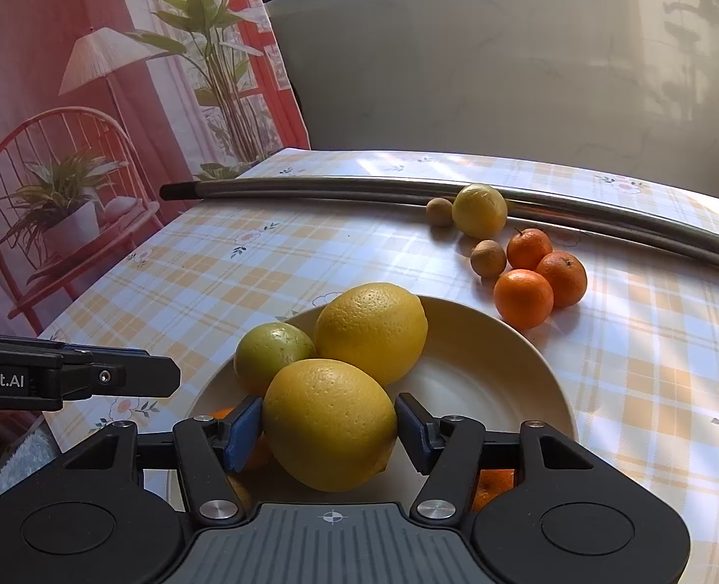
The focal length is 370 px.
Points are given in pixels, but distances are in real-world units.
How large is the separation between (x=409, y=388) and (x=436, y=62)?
4.709 ft

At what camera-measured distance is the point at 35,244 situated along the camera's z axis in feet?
1.893

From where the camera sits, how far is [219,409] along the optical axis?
0.193 meters

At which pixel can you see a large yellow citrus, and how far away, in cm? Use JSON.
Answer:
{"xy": [329, 423], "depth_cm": 11.5}

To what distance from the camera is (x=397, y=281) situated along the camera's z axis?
28.6 centimetres

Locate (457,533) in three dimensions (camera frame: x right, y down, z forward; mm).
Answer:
(17, 38, 49)

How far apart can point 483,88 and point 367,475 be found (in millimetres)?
1460

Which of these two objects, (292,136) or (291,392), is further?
(292,136)

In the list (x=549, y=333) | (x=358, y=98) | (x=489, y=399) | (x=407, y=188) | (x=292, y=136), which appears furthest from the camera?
(x=358, y=98)

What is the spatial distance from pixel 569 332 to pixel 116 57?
96.3cm

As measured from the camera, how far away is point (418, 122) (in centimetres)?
145.5

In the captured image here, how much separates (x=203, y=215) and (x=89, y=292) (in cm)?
19.6

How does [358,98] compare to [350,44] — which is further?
[358,98]

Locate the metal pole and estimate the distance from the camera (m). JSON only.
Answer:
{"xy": [346, 186], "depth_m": 0.399}

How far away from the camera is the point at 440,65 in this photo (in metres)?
1.237

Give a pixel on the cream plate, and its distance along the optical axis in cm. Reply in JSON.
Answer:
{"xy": [495, 388], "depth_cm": 18.7}

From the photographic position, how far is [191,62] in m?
0.739

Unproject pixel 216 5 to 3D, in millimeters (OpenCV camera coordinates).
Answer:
(-356, -780, 716)

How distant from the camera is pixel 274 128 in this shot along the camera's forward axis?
38.56 inches

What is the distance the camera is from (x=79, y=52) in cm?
50.4
